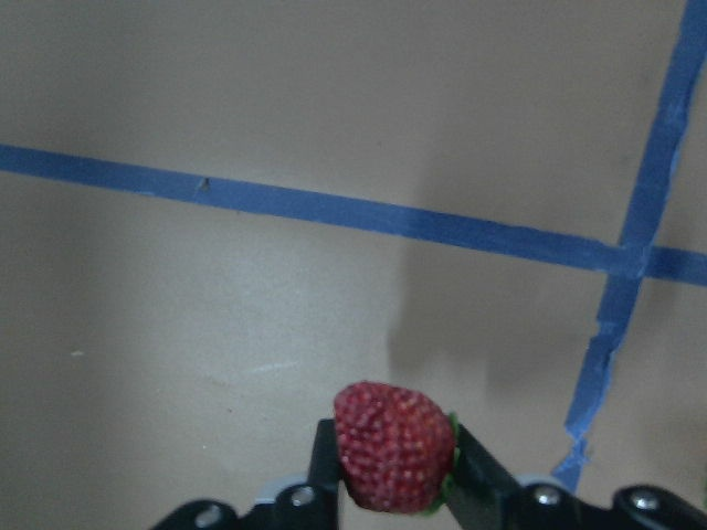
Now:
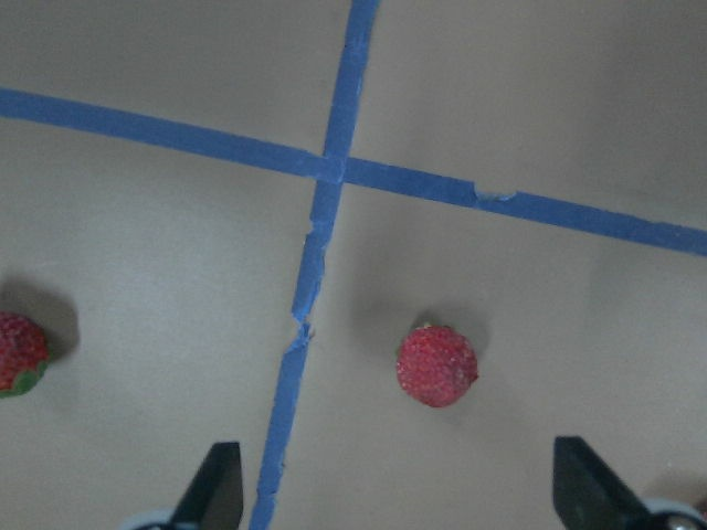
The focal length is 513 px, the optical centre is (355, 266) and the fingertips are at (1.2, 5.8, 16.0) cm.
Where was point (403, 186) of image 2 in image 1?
out of view
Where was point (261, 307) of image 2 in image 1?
[527, 420]
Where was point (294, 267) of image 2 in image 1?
[572, 375]
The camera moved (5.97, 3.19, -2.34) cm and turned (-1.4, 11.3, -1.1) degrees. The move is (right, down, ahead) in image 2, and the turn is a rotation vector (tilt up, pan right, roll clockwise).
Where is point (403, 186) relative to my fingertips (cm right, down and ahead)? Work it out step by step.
Same point in image 1: out of view, so can't triangulate
Depth by eye: about 19.3 cm
Right of the camera = (x - centre x) * depth / focal length = (403 - 355) * 19.3 / 513 = 1.8 cm
Down from the camera = (y - centre y) * depth / focal length = (186 - 266) * 19.3 / 513 = -3.0 cm
Offset = (right, down, depth) - fingertips = (1.8, -3.0, 19.3) - (1.2, 5.8, 16.0) = (0.6, -8.8, 3.3) cm
Between the fingers? no
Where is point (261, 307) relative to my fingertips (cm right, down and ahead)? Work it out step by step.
Same point in image 1: (527, 420)
Lens distortion: small
Without the rotation = (527, 420) rotated by (1.4, -11.3, 1.1) degrees = (417, 402)
Parallax in x = 417 - 261 = 156 px
Pixels from centre = 417 - 355 = 62 px
Depth = (focal length * move right - pixels from centre * move ahead) / parallax = (513 * 5.97 - 62 * (-2.34)) / 156 = (3062.61 - (-145.08)) / 156 = 3207.69 / 156 = 20.6 cm
Right of the camera = (x - centre x) * depth / focal length = (261 - 355) * 20.6 / 513 = -3.8 cm
Down from the camera = (y - centre y) * depth / focal length = (307 - 266) * 20.6 / 513 = 1.6 cm
Offset = (right, down, depth) - fingertips = (-3.8, 1.6, 20.6) - (1.2, 5.8, 16.0) = (-5.0, -4.2, 4.6) cm
Between the fingers? no
